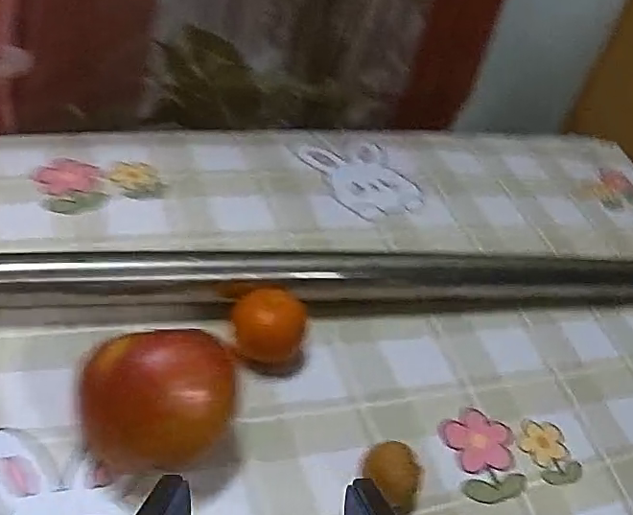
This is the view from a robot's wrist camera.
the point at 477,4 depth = 73.7 cm
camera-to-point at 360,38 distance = 71.2 cm
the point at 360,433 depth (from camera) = 33.6 cm
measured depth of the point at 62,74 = 61.6 cm
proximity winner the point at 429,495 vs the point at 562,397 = the point at 429,495
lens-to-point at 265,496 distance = 29.8 cm
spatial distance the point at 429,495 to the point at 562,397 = 11.7 cm
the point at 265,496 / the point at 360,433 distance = 6.1 cm
